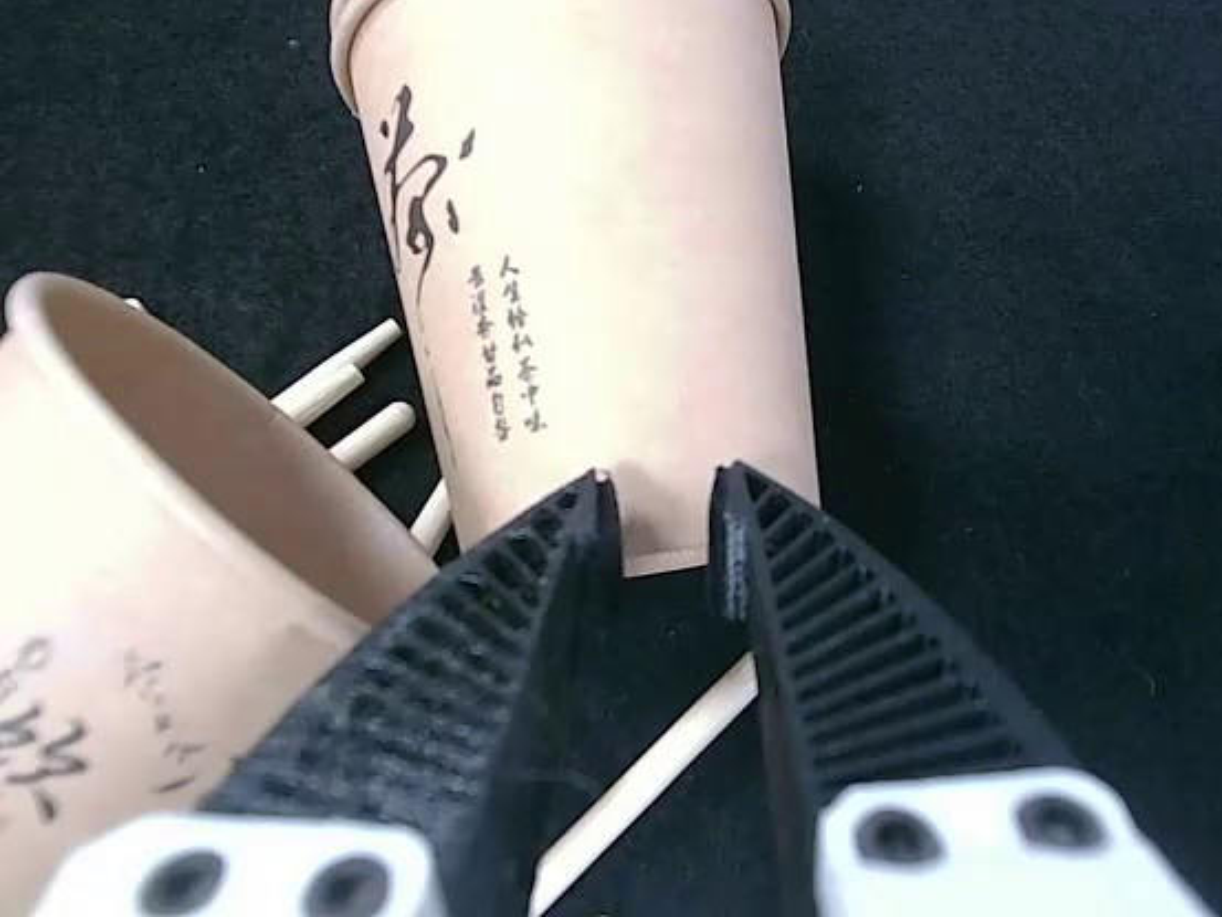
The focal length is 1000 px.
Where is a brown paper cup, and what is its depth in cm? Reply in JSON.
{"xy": [562, 32], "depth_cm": 12.6}
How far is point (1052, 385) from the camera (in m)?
0.187
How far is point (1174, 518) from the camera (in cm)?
17.8
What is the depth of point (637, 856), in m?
0.159
